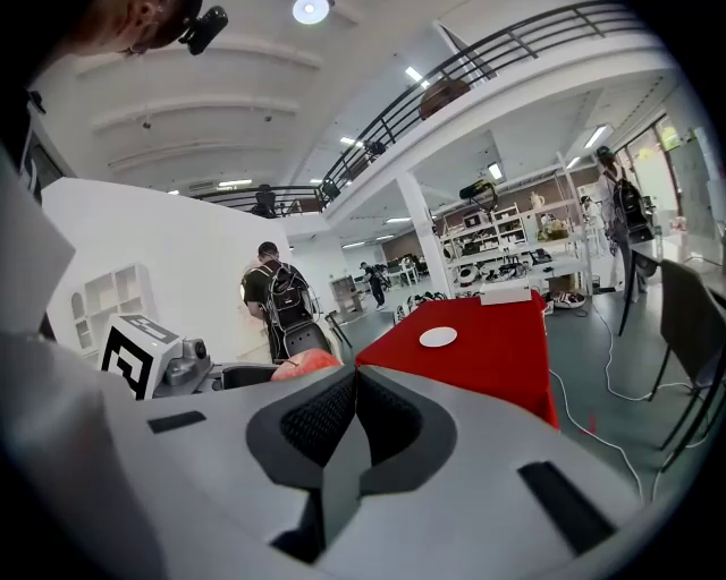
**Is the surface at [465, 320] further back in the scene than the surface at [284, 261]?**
nope

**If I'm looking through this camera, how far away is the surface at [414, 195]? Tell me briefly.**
Approximately 2.43 metres.

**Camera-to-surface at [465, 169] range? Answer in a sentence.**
The surface at [465, 169] sits about 3.15 metres away.

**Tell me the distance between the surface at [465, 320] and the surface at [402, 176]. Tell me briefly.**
Just about 2.58 metres.

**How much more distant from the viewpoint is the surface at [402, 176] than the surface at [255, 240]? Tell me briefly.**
0.61 metres, approximately.

